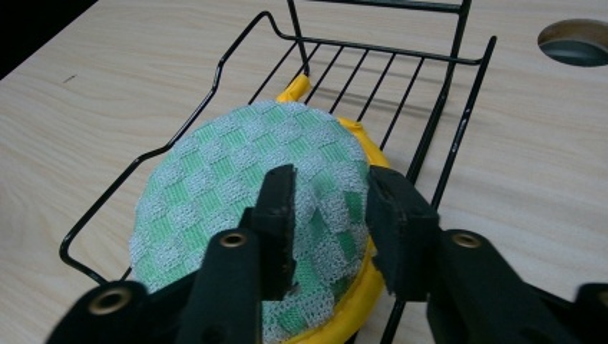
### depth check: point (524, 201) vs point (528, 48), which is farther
point (528, 48)

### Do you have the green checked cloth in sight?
yes

